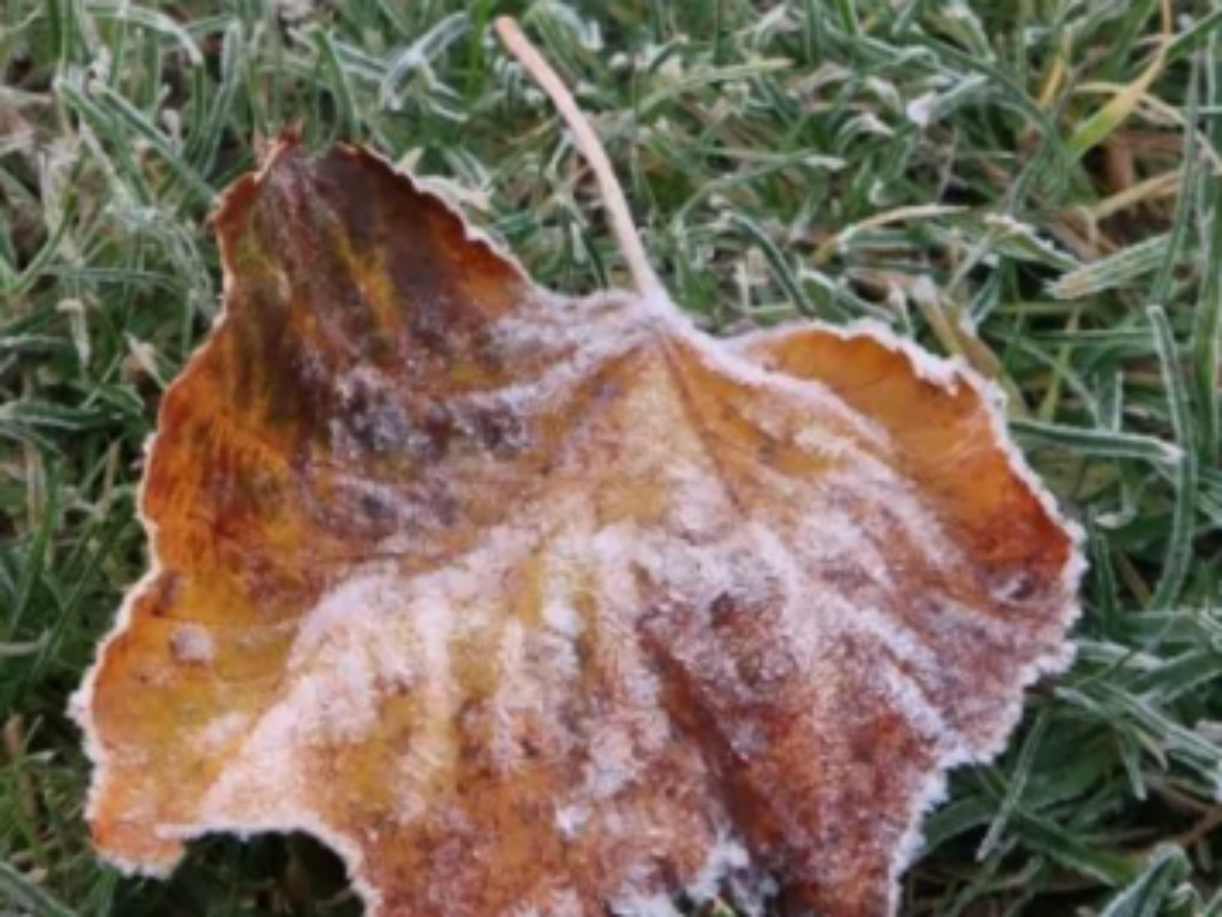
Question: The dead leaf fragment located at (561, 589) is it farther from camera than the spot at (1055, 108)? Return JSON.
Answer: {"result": false}

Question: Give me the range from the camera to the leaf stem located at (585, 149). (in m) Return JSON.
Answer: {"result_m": 0.232}

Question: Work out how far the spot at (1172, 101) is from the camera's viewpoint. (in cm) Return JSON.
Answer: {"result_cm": 26.1}

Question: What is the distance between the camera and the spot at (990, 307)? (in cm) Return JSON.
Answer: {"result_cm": 24.4}

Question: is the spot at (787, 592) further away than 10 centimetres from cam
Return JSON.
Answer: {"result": true}

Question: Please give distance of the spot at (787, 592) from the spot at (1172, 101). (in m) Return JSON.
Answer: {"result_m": 0.086}

